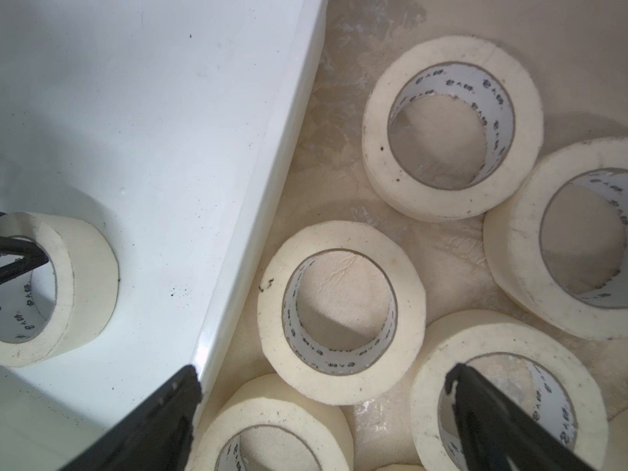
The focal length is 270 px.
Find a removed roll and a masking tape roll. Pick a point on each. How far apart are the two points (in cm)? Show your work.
Removed roll: at (463, 67), depth ~ 18.0 cm
Masking tape roll: at (26, 318), depth ~ 24.3 cm
Offset in the image plane ~ 41.0 cm
Depth offset = 24.3 - 18.0 = 6.3 cm
Total distance = sqrt(offset in the image plane**2 + depth offset**2) = sqrt(41.0**2 + 6.3**2) = 41.5 cm
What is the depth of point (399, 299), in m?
0.178
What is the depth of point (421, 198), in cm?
17.8
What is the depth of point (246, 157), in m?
0.232
